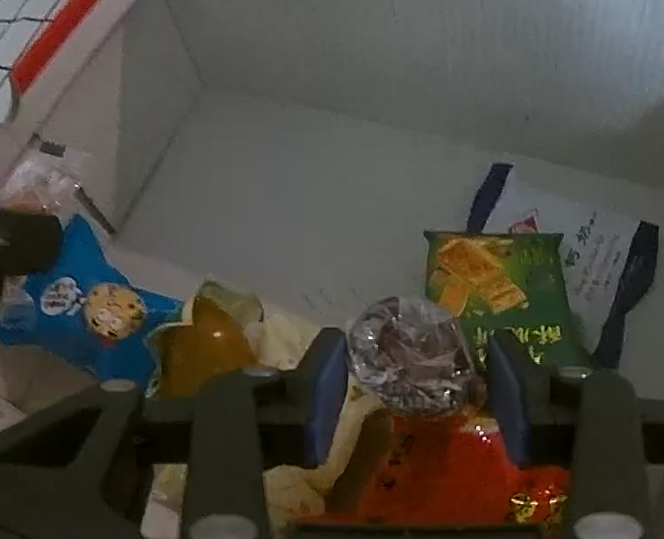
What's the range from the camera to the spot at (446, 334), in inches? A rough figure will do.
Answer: 6in
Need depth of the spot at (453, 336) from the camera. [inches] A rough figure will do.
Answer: 6in
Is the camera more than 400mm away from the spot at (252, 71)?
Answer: no
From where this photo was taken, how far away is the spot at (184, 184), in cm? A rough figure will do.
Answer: 32cm
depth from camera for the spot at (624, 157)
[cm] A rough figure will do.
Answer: 26cm
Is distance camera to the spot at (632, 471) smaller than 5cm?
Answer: no
